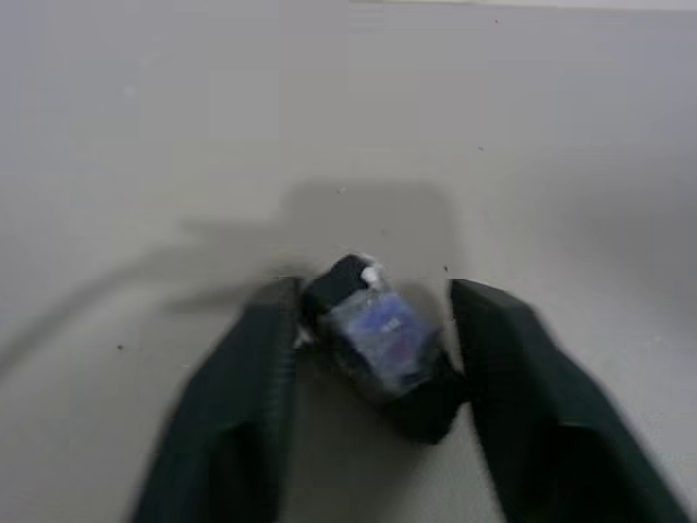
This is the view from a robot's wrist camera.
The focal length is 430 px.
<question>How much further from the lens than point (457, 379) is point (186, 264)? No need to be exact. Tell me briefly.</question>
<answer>Something like 30 mm.</answer>
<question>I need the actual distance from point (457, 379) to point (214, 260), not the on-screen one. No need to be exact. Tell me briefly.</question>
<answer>Estimated: 73 mm.</answer>
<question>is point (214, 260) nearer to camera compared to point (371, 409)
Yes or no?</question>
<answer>no</answer>
